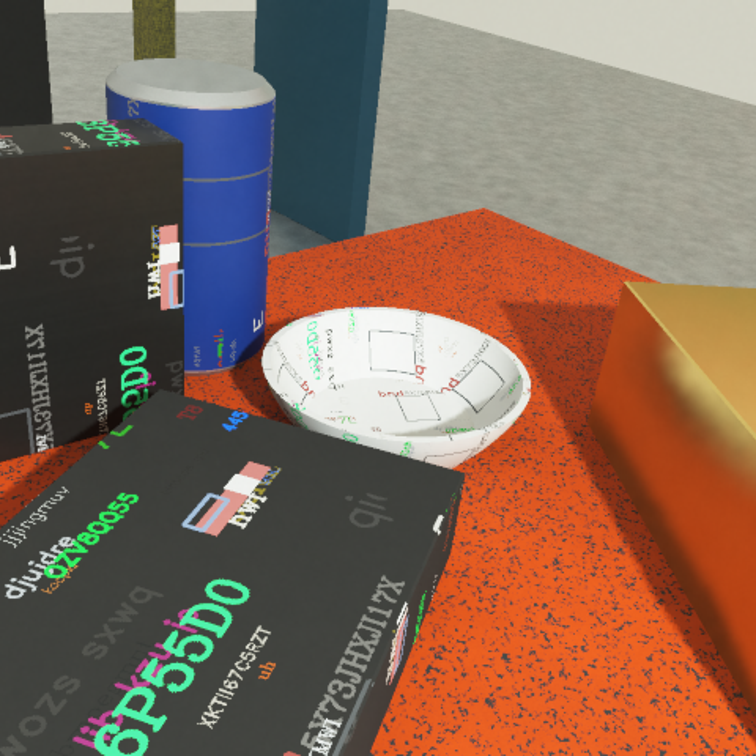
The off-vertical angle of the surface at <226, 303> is 0°.
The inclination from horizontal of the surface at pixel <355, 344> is 58°.
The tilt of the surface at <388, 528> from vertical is 90°.
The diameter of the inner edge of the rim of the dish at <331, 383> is 101 mm.
